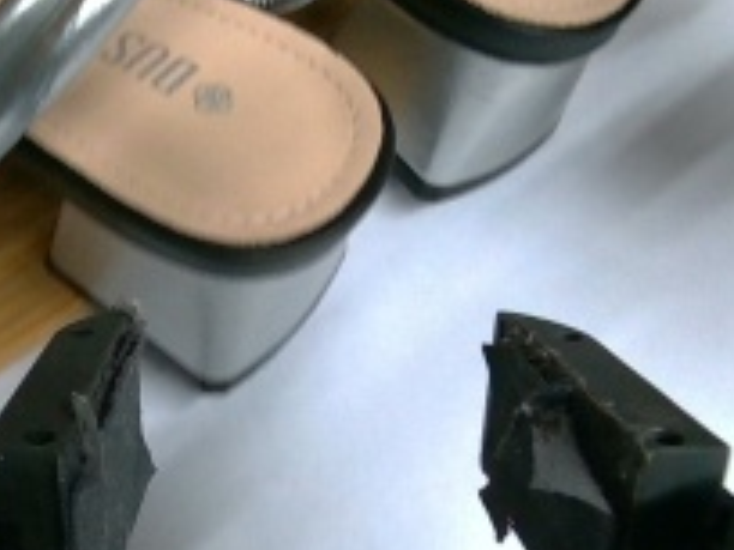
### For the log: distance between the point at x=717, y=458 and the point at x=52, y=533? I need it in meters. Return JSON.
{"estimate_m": 0.062}

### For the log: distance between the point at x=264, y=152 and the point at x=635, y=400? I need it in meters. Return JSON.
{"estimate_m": 0.070}

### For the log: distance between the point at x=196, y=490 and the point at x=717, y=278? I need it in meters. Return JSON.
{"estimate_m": 0.156}

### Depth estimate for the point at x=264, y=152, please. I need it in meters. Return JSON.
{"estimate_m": 0.127}

